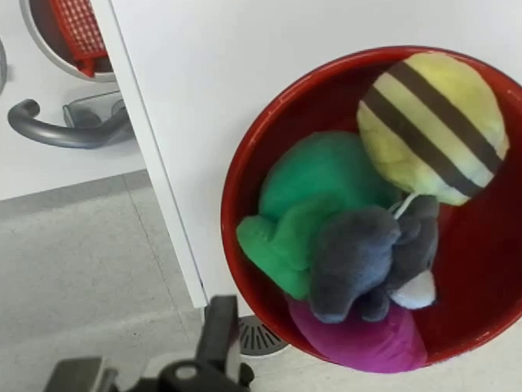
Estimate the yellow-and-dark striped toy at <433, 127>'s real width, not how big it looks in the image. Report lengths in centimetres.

4.9 centimetres.

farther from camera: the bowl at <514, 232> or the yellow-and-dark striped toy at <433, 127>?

The bowl.

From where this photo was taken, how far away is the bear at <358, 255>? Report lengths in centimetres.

21.7 centimetres.

